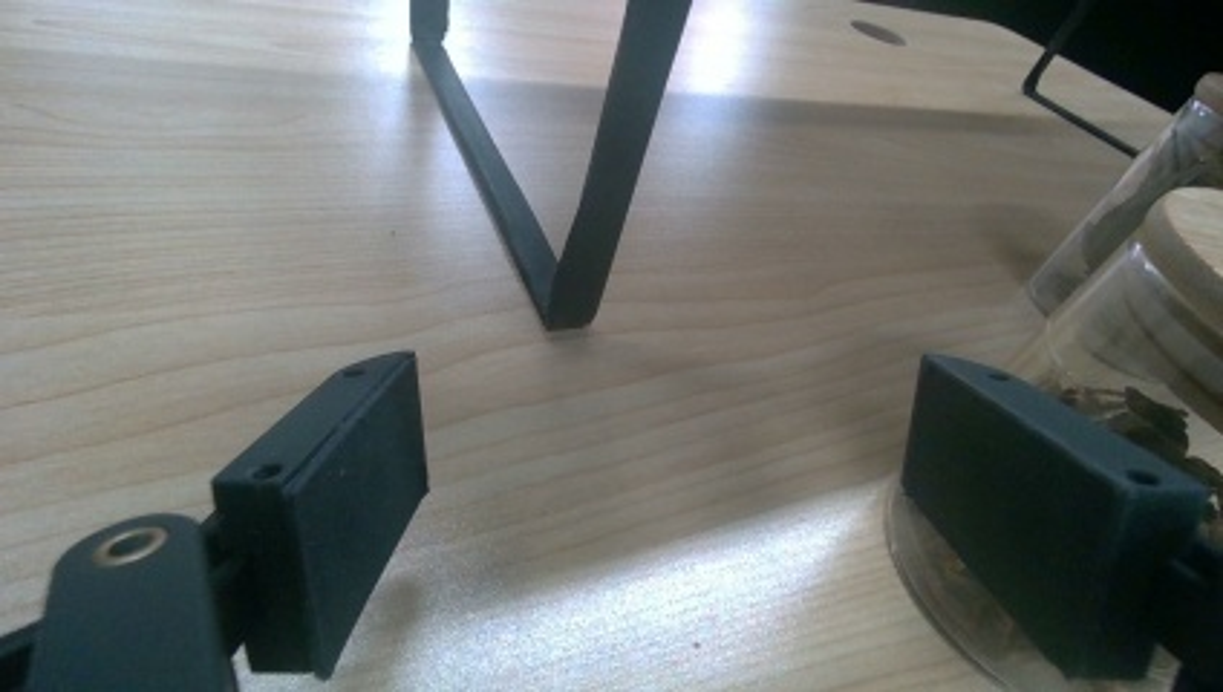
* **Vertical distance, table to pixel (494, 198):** 0.0 centimetres
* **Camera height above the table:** 11.9 centimetres
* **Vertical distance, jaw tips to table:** 3.9 centimetres
